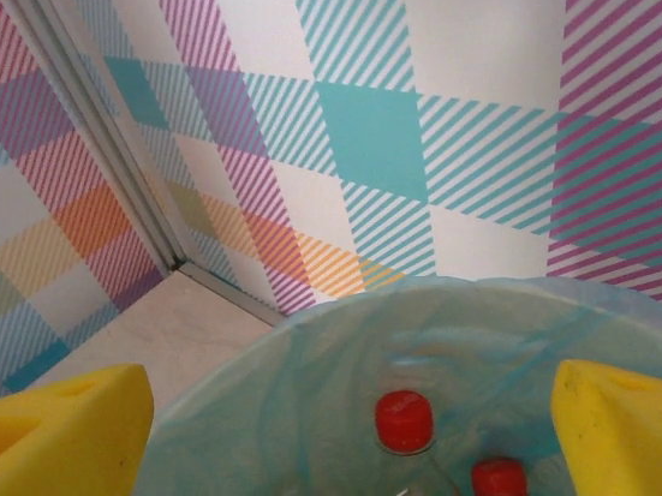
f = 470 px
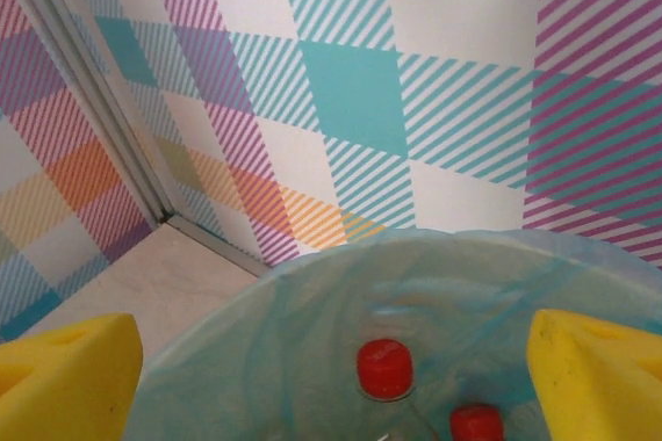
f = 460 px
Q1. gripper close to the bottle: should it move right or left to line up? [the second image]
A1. right

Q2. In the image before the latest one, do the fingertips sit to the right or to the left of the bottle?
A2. left

